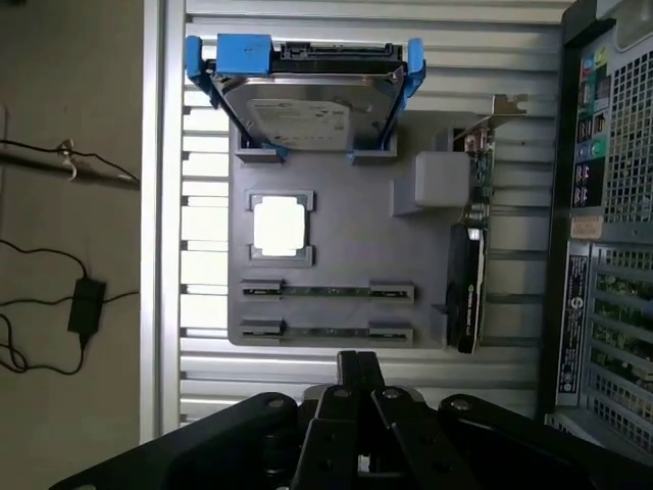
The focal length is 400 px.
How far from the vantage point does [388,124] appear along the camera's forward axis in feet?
0.884

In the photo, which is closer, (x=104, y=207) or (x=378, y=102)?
(x=378, y=102)

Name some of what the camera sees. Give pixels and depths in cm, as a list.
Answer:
- black power brick (87,304): 120.3 cm
- ram (328,331): 35.2 cm
- brown floor (70,83): 121.1 cm

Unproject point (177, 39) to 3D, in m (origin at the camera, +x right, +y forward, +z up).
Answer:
(-0.132, 0.354, 0.187)

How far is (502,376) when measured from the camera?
360 mm

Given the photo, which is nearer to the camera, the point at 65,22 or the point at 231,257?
the point at 231,257

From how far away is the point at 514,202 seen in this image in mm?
354

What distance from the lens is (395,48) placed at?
19.8 centimetres

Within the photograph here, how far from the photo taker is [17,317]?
48.29 inches

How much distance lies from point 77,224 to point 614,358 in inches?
52.69

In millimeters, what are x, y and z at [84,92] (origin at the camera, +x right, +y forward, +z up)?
(-735, 1210, 479)

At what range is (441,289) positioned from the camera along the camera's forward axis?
348 millimetres

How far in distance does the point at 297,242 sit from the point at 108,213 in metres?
1.074

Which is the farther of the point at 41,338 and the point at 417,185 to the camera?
the point at 41,338

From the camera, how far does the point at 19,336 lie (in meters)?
1.229

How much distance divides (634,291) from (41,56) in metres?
1.559

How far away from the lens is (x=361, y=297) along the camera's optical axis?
351 mm

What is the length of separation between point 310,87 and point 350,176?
5.66 inches
